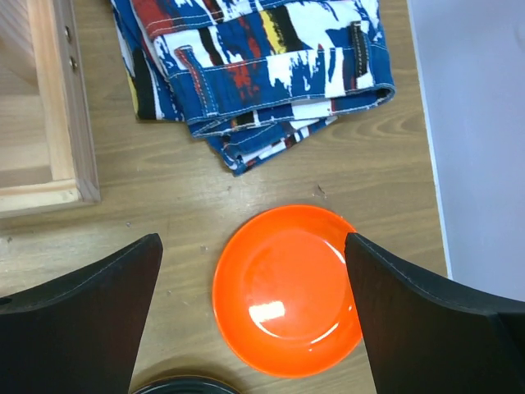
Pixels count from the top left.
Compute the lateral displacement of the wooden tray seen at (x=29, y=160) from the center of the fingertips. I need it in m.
That's 0.185 m to the left.
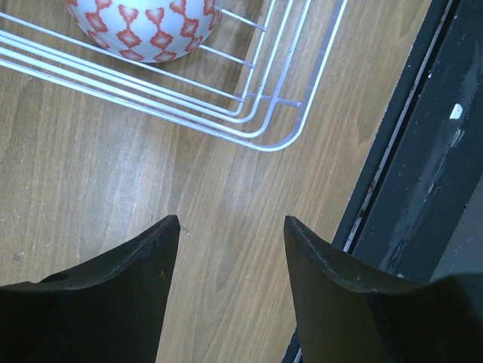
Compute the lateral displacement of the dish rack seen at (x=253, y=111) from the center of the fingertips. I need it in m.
That's 0.015 m to the right.
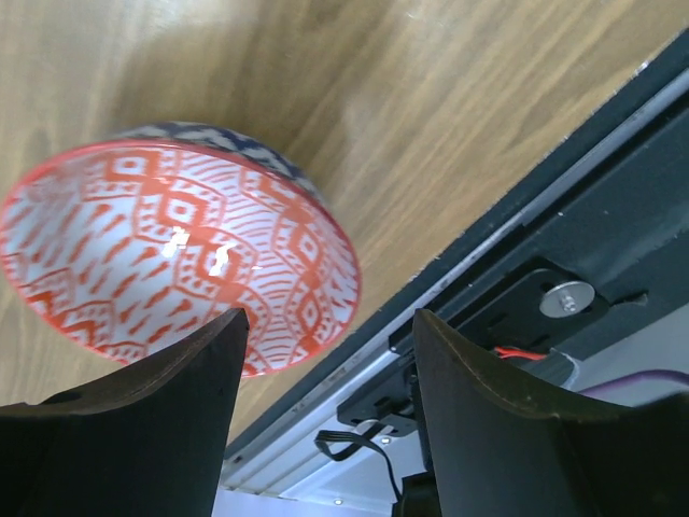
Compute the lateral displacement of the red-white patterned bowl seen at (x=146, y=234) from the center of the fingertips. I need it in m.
That's 0.080 m to the left.
